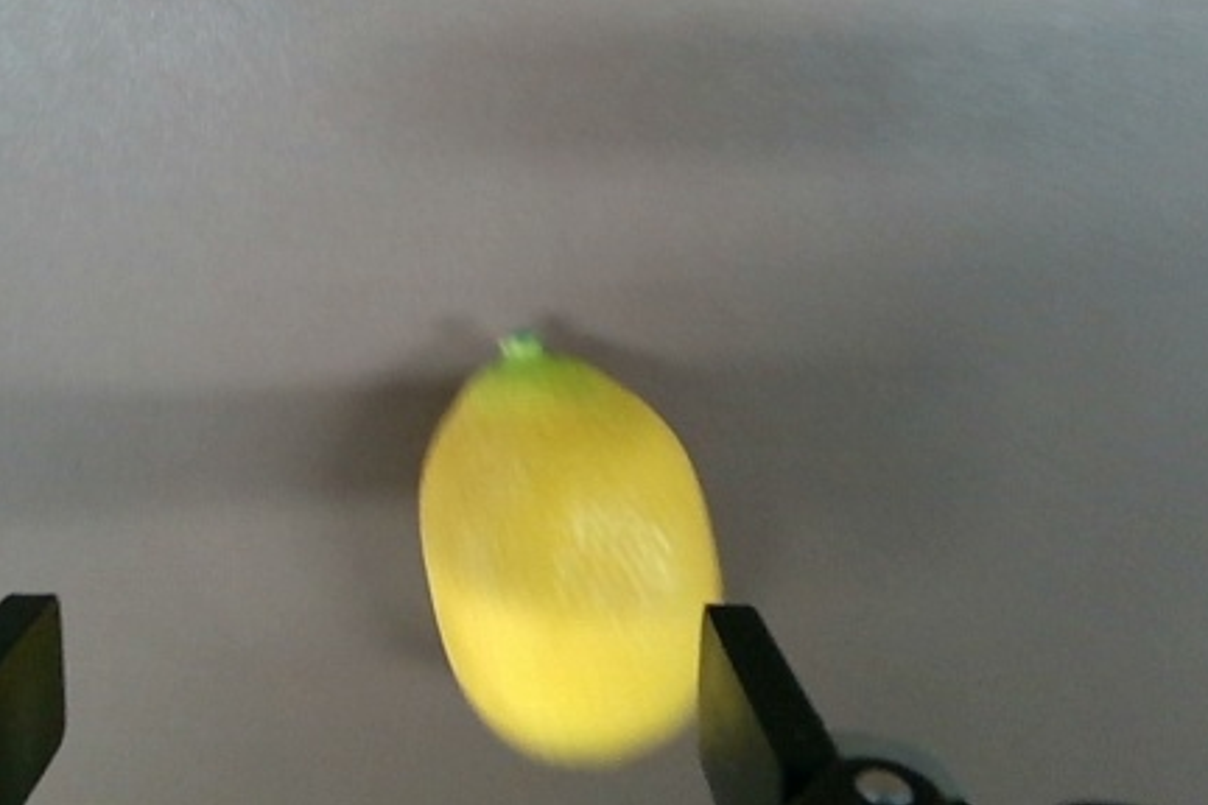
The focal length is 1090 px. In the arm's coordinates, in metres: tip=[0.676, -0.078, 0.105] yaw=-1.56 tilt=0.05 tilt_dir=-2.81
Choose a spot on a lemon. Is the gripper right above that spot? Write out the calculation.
Lemon: pixel (563, 515)
Where the gripper would land: (402, 443)
Offset right in the image ≈ 0.033 m
Offset up in the image ≈ 0.003 m
Image right, in the arm's axes = (cos(yaw), sin(yaw)) = (cos(-1.56), sin(-1.56)) = (0.011, -1.000)
Image up, in the arm's axes = (-sin(yaw), cos(yaw)) = (1.000, 0.011)
Move = offset right × image right + offset up × image up = 0.033 × (0.011, -1.000) + 0.003 × (1.000, 0.011) = (0.003, -0.033) m
New position = tip + move = (0.676, -0.078) + (0.003, -0.033) = (0.679, -0.111) m
Distance to move = √(0.003² + (-0.033)²) = 0.033 m
Lined up (within 0.02 m)? 0.033 ≥ 0.02, so no
